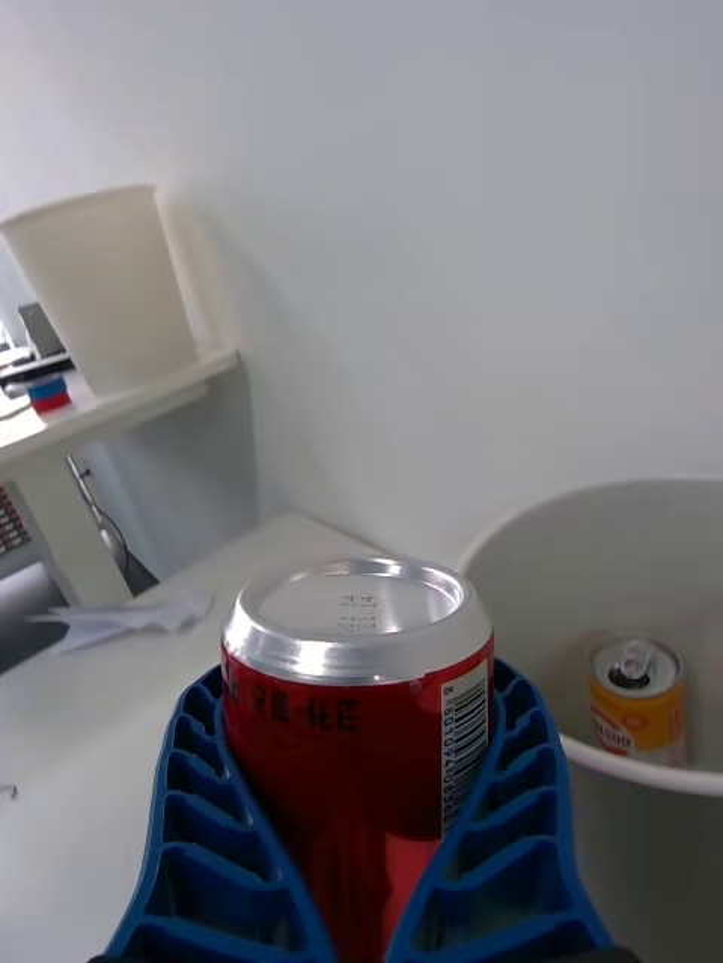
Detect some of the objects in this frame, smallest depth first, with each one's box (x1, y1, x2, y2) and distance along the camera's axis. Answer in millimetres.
1. white bucket: [0, 185, 197, 396], 730 mm
2. white paper: [27, 593, 214, 655], 798 mm
3. blue and red object: [26, 375, 71, 414], 857 mm

